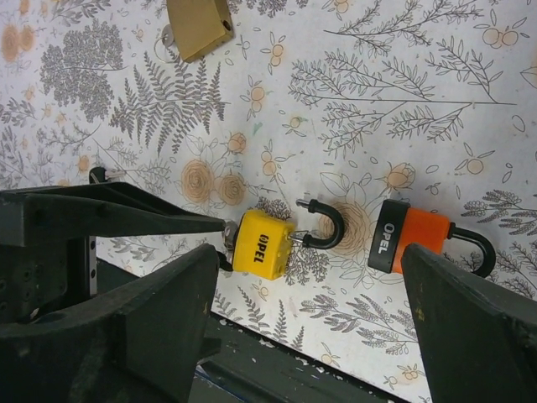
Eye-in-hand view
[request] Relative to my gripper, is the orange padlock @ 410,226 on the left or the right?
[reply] right
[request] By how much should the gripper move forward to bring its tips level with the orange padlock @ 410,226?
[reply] 0.051 meters
